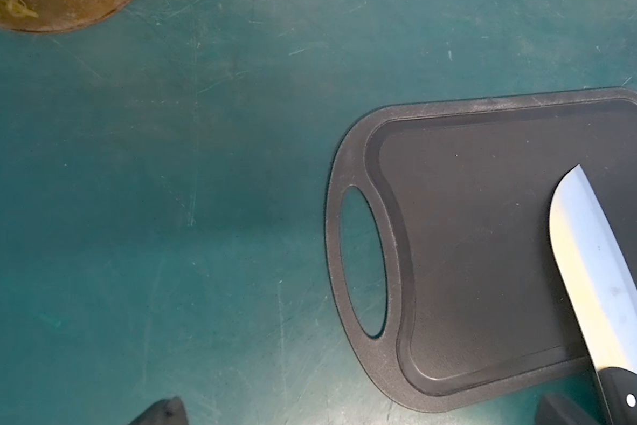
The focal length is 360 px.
How far forward along the gripper's pointing direction does the black cutting board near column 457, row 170 sit relative to the gripper's fingertips? [mm]
Answer:
Around 184 millimetres
Is the gripper going to be short of the knife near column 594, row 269 even after moving 100 millimetres in the direction it points? True or false?
Answer:
True
You're trying to reach the knife. Move left or right?
Answer:
Right
Left or right of the claw is the black cutting board?
Answer:
Right
